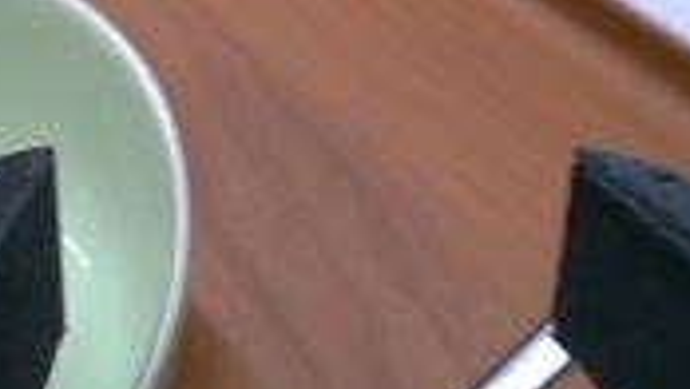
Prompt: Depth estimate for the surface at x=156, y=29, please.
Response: 218 mm, roughly.

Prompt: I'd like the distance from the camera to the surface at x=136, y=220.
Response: It's roughly 160 mm from the lens.

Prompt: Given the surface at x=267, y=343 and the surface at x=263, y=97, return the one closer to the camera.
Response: The surface at x=267, y=343 is the nearer one.

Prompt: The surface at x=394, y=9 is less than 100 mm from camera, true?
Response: No.

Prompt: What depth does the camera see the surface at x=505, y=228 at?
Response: Looks like 192 mm.

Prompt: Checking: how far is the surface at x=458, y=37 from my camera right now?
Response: Roughly 215 mm.

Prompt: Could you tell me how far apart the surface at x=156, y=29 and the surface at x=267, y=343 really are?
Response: The distance is about 89 mm.

